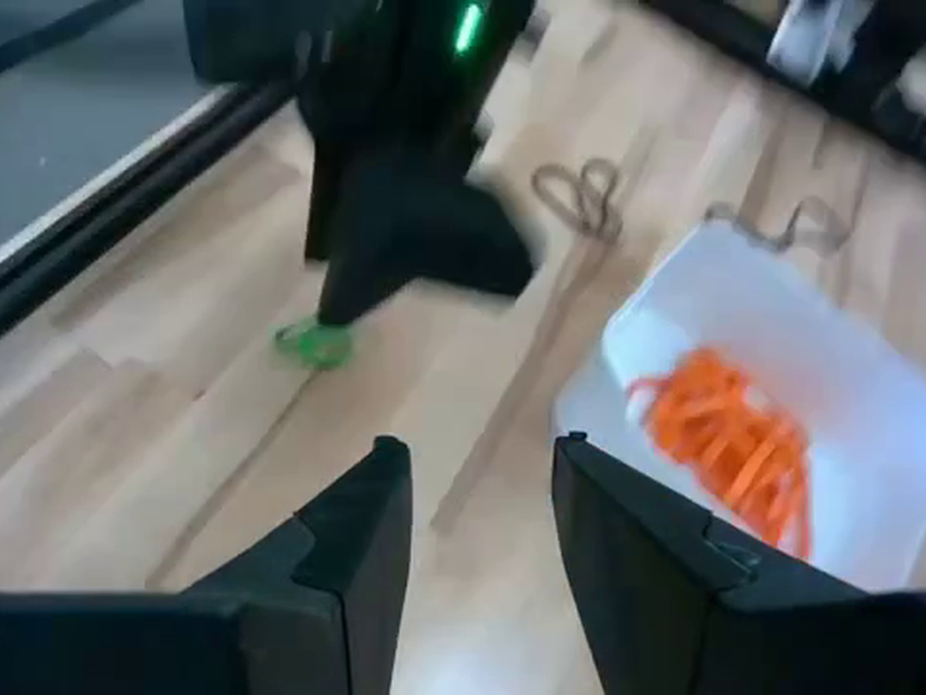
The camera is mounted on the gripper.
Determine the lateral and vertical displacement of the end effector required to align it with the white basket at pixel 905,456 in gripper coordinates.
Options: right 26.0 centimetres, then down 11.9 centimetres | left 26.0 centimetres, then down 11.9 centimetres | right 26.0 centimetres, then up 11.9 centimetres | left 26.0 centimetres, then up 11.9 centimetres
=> right 26.0 centimetres, then down 11.9 centimetres
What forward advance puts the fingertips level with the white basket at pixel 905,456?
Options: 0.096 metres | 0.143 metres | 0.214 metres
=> 0.214 metres
